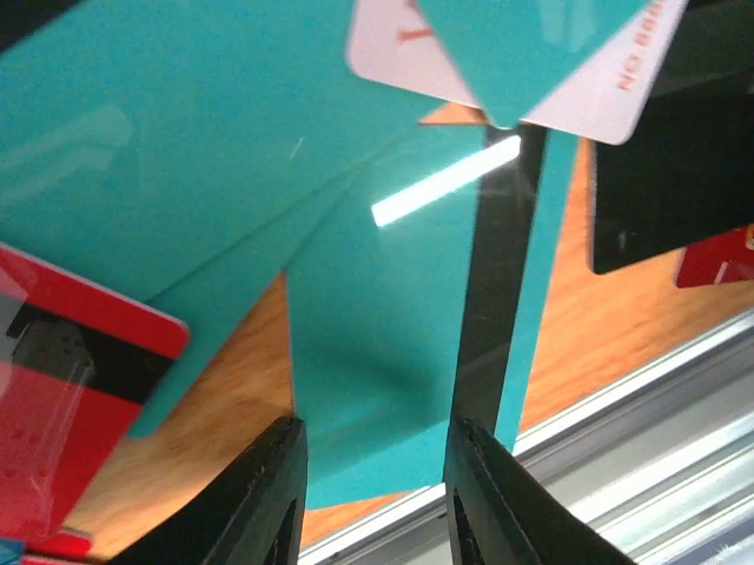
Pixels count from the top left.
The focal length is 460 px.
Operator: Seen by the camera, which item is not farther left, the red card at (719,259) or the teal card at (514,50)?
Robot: the red card
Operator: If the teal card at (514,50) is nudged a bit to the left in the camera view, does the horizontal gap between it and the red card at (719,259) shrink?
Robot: no
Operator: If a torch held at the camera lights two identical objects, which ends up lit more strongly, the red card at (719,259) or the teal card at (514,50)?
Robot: the teal card
